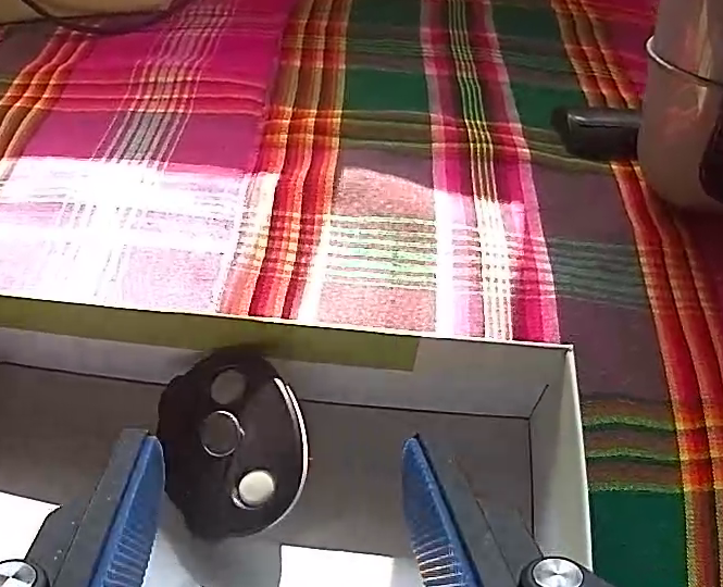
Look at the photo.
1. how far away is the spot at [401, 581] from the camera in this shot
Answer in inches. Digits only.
6.1
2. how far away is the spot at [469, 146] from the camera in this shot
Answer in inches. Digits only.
10.3
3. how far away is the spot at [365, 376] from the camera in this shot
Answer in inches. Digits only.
6.7
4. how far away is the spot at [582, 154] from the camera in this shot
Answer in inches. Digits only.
10.4
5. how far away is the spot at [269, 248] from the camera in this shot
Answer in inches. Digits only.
8.7
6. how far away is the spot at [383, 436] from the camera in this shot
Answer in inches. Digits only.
7.0
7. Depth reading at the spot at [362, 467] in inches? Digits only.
6.8
